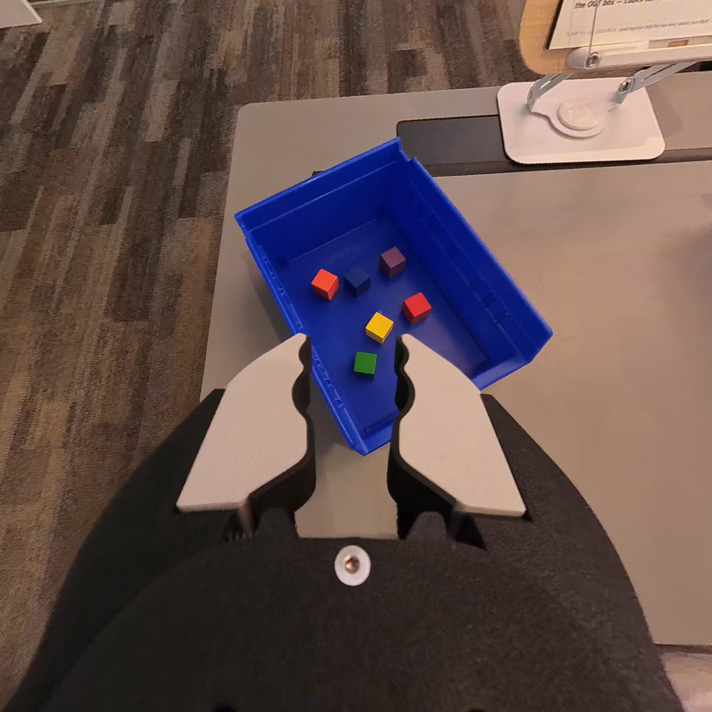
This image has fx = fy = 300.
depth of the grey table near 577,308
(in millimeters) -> 384
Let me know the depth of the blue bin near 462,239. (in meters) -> 0.324
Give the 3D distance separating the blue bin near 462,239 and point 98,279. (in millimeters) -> 1599
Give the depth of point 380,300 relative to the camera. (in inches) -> 15.8
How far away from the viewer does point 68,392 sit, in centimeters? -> 116.5
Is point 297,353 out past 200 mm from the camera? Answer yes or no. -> no
